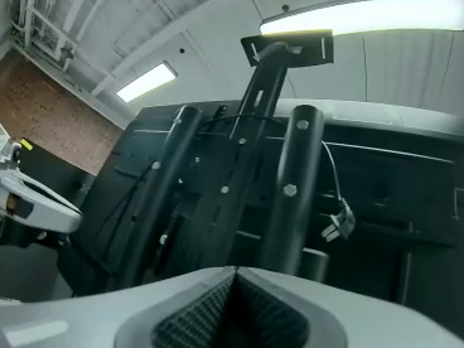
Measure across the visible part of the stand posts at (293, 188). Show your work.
Actual size ≈ 4.1 cm
Edge pixels: (277, 185), (312, 192)
Size in the image = √((312 - 277)² + (192 - 185)²) = 36 px
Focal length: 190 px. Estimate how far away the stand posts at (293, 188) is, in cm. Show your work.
Depth = focal length · actual size / size in the image = 190 · 4.1 / 36 = 21.6 cm
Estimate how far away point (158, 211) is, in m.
0.278
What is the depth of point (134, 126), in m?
0.671
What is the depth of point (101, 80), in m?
2.493
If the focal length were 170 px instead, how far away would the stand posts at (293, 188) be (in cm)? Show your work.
Depth = focal length · actual size / size in the image = 170 · 4.1 / 36 = 19.4 cm
